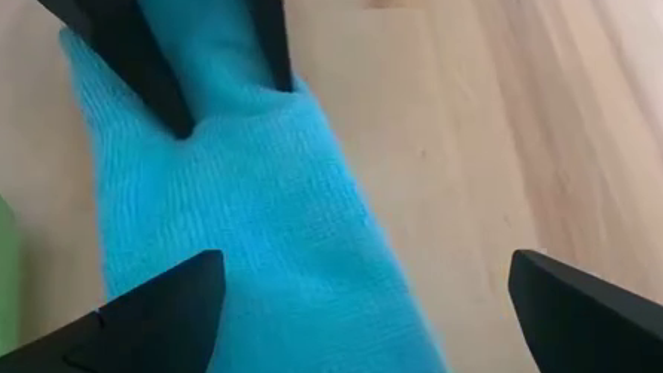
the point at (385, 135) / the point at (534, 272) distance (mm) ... 80
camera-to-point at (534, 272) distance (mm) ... 97
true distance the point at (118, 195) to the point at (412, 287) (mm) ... 90
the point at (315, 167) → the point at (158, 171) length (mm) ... 48
